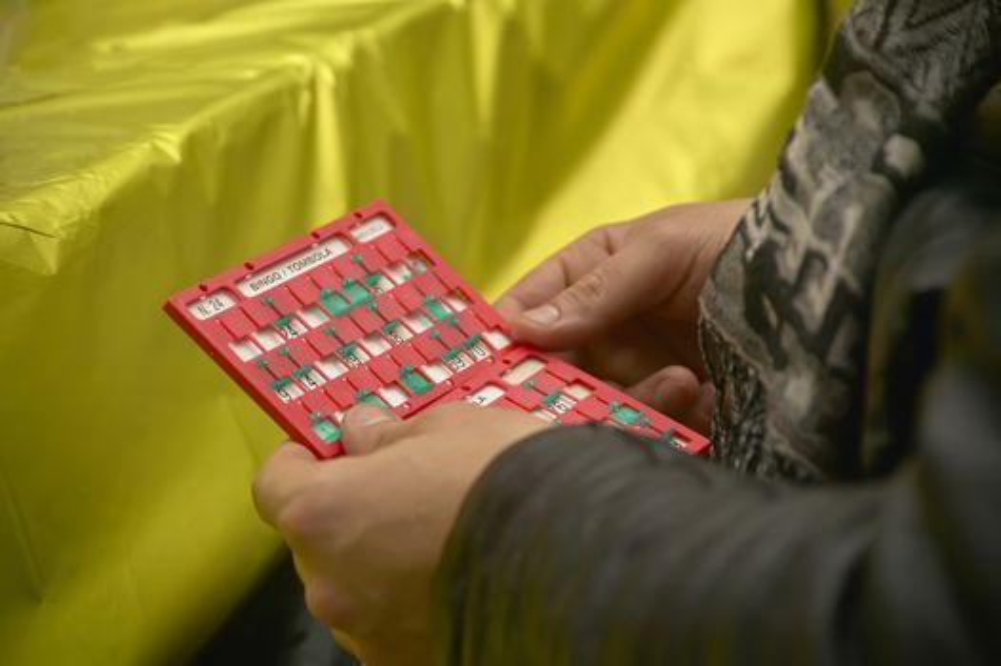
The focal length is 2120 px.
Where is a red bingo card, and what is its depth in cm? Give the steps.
Location: (385, 337)
Edges: (176, 295), (705, 440)
Span in pixels = sqrt((705 - 176)^2 + (440 - 295)^2) = 549 px
Physical span: about 21.0 cm
Distance from the camera = focal length * physical span / span in pixels = 2120 * 21.0 / 549 = 81.1 cm
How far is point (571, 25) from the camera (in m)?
1.011
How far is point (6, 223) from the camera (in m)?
0.774
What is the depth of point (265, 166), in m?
0.883
